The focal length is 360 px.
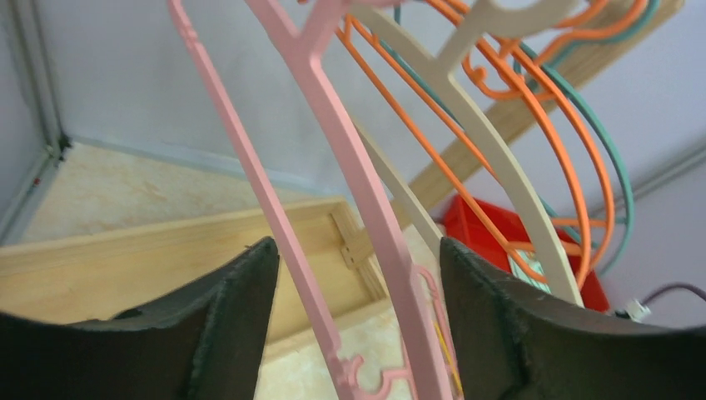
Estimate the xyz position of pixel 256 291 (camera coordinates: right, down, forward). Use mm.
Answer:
(-33, 29, 115)

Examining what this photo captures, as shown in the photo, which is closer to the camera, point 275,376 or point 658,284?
point 275,376

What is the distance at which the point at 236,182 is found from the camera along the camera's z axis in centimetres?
69.2

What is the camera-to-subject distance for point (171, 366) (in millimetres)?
64

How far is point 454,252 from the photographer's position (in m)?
0.124

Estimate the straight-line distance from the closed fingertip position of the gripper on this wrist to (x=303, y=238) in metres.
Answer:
0.543

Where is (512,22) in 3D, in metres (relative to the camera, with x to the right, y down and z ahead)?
(0.086, -0.100, 0.200)

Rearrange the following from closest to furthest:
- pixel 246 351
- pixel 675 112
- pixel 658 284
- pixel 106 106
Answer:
pixel 246 351, pixel 106 106, pixel 675 112, pixel 658 284

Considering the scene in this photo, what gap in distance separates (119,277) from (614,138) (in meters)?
0.947

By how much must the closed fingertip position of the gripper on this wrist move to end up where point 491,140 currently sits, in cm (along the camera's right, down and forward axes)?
(8.6, -5.8, 8.5)

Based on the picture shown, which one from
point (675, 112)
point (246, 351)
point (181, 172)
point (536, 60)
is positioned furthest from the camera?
point (675, 112)

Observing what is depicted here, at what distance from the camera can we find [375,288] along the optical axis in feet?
2.134

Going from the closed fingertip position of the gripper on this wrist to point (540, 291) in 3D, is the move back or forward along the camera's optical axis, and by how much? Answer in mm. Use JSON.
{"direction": "back", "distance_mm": 61}

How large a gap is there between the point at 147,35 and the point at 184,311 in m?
0.551

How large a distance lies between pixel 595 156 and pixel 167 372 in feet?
1.129

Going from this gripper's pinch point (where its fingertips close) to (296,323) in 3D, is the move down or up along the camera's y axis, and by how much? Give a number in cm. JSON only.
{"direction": "down", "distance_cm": 18.1}

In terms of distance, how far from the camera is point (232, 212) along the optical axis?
0.590m

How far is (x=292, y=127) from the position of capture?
2.155 ft

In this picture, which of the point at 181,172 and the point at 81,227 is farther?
the point at 181,172

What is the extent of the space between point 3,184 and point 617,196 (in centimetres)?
122.6

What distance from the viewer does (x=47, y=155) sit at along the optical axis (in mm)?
581

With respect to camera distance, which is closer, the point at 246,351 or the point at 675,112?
the point at 246,351

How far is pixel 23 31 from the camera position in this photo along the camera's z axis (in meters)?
0.447

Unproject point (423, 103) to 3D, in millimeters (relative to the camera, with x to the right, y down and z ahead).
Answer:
(116, -174, 650)

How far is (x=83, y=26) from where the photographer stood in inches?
18.70

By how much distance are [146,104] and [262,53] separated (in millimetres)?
214

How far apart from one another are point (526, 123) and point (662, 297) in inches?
28.74
